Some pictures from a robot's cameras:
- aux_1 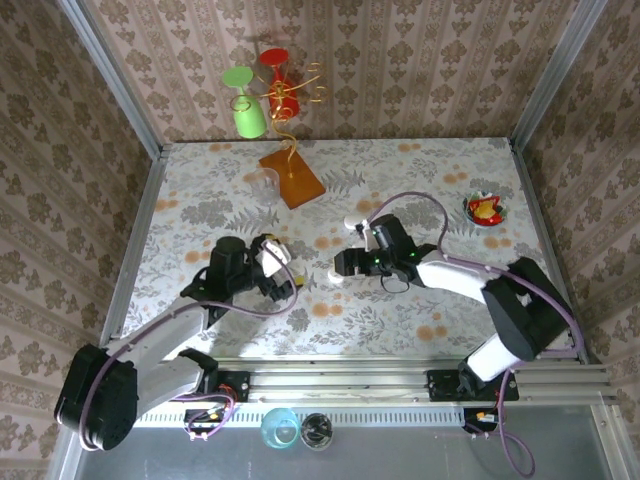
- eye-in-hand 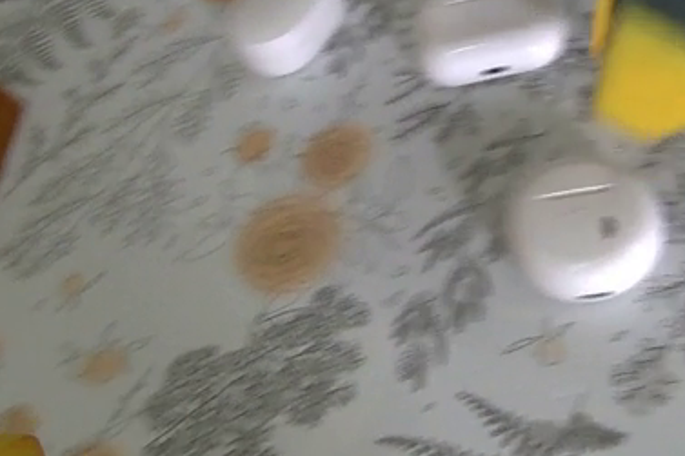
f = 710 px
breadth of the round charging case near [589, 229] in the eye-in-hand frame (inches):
1.9
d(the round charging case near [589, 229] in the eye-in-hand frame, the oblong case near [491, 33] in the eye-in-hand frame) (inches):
3.7
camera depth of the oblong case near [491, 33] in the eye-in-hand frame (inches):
10.6
